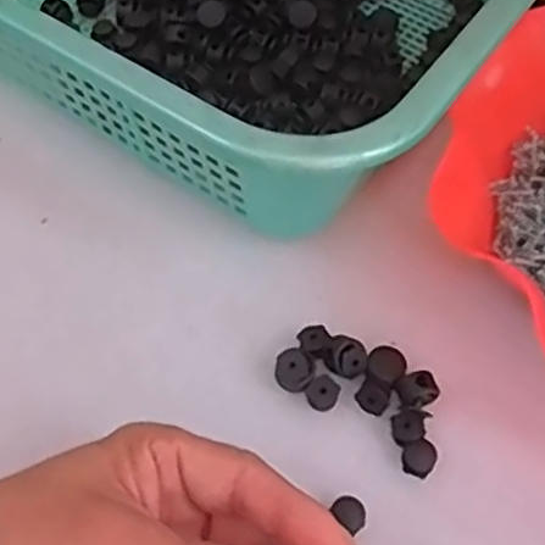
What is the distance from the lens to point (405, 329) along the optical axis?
36.0cm

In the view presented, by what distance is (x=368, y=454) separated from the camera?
1.092 ft

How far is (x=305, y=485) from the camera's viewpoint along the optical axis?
32.7cm

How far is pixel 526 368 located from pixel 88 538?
0.658 feet

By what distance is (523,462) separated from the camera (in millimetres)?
333

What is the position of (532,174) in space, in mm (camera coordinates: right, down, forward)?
(128, -49, 392)

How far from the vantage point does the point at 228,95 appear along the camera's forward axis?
409mm

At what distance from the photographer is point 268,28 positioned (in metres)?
0.443

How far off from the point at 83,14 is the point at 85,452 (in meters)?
0.287

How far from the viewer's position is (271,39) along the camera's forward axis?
17.22 inches

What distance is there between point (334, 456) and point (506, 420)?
0.073 meters

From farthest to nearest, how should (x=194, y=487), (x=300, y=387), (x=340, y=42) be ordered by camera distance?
(x=340, y=42) > (x=300, y=387) > (x=194, y=487)

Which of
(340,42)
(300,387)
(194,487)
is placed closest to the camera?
(194,487)

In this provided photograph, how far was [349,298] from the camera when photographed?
1.210 feet

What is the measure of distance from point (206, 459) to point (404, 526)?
98 millimetres

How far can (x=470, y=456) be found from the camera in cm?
33.4

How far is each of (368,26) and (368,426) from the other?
0.234 metres

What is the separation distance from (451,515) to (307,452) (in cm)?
6.0

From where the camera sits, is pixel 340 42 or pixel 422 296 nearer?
pixel 422 296

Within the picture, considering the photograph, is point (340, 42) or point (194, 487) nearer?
point (194, 487)

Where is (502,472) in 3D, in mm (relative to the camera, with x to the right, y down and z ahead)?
(92, 79, 331)

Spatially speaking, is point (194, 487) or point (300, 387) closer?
point (194, 487)

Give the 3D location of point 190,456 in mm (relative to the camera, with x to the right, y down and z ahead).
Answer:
(-28, 61, 269)
